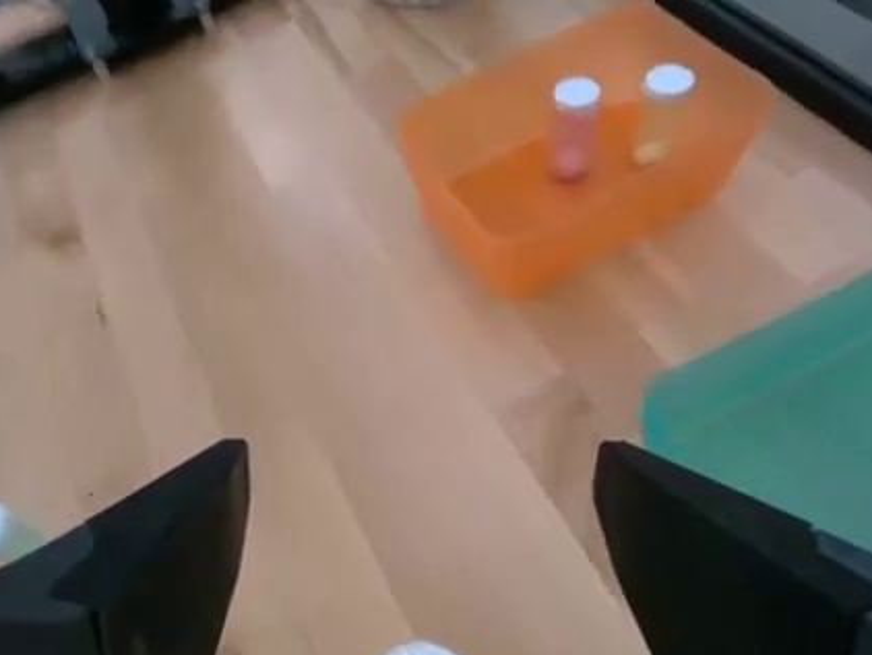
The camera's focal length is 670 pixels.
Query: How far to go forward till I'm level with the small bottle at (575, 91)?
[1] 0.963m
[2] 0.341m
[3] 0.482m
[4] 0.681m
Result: [2] 0.341m
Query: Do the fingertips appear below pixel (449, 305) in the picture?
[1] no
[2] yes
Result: [2] yes
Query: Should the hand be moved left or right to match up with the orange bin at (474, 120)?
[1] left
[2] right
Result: [2] right
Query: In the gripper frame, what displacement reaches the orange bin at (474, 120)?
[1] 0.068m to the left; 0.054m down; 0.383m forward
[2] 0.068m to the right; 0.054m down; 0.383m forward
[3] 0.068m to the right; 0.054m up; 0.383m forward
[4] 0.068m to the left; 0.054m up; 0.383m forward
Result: [3] 0.068m to the right; 0.054m up; 0.383m forward
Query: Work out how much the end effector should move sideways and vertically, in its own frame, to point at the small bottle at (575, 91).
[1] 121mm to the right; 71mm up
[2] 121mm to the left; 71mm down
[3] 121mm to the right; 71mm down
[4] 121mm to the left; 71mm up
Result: [1] 121mm to the right; 71mm up
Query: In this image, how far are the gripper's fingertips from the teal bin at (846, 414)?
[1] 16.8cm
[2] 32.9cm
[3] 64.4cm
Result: [2] 32.9cm
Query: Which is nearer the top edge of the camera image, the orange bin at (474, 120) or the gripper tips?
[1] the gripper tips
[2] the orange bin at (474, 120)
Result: [2] the orange bin at (474, 120)
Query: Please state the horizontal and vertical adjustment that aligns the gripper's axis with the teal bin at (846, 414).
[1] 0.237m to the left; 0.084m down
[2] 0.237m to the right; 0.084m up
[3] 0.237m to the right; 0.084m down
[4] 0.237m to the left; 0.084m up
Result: [3] 0.237m to the right; 0.084m down
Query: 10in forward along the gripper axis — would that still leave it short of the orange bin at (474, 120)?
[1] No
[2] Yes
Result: [2] Yes
